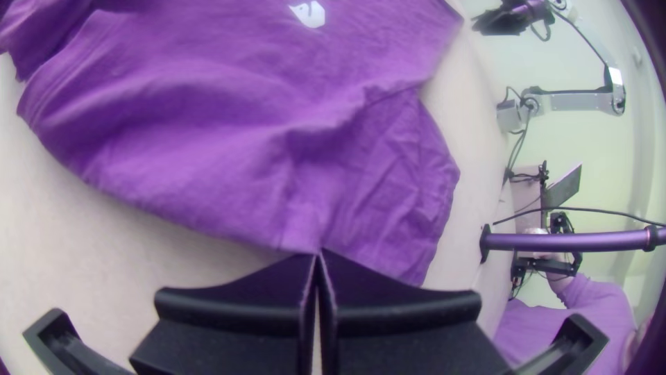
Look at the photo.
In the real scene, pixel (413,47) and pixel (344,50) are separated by 12.3 centimeters, point to point.
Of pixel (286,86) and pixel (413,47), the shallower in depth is pixel (286,86).
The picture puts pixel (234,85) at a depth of 12.4 centimeters.
